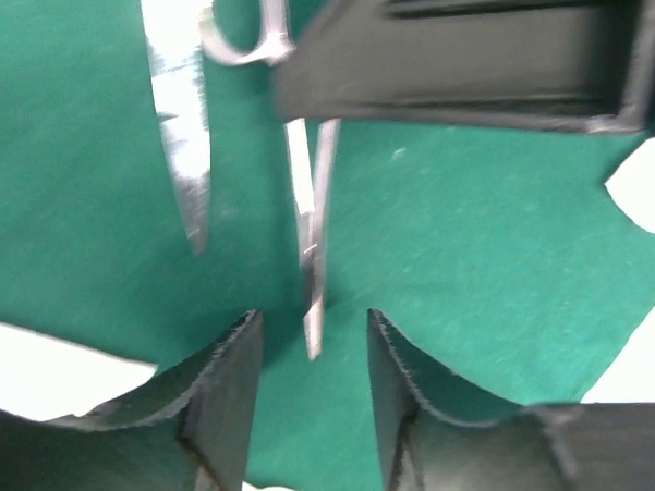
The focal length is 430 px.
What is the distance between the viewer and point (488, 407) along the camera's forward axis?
0.067m

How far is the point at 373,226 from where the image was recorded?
0.158 m

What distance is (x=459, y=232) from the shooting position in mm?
176

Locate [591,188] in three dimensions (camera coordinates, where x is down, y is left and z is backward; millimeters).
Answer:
(-27, -127, -199)

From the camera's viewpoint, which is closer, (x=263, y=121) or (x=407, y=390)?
(x=407, y=390)

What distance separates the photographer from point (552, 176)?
186 mm

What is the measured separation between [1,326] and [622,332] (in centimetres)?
30.7

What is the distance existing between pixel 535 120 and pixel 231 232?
94 millimetres

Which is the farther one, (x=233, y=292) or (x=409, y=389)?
(x=233, y=292)

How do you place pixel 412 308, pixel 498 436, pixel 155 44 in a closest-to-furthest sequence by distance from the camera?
pixel 498 436
pixel 155 44
pixel 412 308

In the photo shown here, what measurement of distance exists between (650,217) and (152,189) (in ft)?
0.803

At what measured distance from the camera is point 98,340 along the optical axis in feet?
0.435

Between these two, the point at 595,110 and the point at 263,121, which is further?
the point at 263,121

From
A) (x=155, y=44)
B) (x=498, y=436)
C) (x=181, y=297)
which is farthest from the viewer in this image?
(x=181, y=297)

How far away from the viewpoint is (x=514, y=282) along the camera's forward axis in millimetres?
200

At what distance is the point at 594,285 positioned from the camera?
225 mm

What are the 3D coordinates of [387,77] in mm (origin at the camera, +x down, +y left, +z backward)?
(-37, -13, -93)

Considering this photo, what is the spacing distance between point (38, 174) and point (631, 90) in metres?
0.134

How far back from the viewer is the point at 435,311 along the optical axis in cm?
18.5

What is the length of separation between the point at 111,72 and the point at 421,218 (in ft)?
0.371

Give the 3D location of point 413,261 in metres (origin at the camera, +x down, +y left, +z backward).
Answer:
(0.007, -0.035, -0.171)

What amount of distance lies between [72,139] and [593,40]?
12.2cm

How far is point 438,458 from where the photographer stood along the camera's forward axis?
0.055 metres
